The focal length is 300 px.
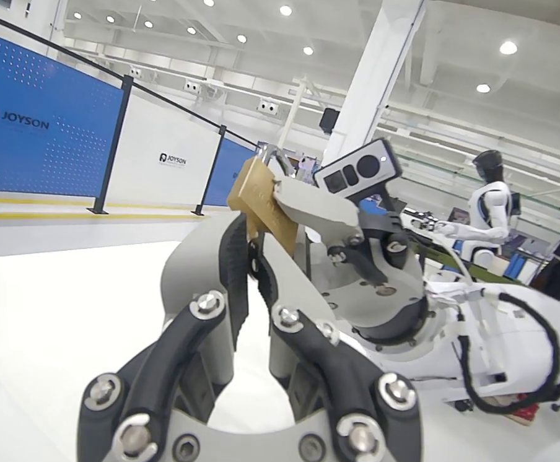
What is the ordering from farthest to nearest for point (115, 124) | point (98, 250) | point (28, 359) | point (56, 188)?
point (115, 124), point (56, 188), point (98, 250), point (28, 359)

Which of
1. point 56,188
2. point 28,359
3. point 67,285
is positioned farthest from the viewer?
point 56,188

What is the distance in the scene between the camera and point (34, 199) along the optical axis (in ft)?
6.549

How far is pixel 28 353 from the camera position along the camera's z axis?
0.295 m

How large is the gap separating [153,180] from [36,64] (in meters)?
1.385

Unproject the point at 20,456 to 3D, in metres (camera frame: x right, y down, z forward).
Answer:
(-0.208, 0.181, 0.201)

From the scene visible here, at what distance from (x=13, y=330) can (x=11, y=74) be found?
2116 millimetres

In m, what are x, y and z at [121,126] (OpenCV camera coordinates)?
(-1.325, -0.883, 2.398)

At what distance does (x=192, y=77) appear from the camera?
712.2 centimetres

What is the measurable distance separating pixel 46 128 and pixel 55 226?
26.97 inches

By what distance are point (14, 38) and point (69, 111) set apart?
1.703 ft

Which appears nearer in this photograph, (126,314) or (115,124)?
(126,314)

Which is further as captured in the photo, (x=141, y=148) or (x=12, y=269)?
(x=141, y=148)

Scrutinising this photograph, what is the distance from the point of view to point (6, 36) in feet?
4.942

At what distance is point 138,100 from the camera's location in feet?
7.988

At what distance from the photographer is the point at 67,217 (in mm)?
2099

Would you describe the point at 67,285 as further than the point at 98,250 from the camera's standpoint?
No

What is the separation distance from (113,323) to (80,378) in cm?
11.1

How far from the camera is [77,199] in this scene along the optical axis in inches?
90.76

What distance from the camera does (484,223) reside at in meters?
2.276

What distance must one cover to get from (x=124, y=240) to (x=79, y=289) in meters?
1.922

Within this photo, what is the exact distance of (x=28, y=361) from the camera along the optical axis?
11.28 inches

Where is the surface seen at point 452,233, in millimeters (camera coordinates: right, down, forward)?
(1222, 16, 2153)
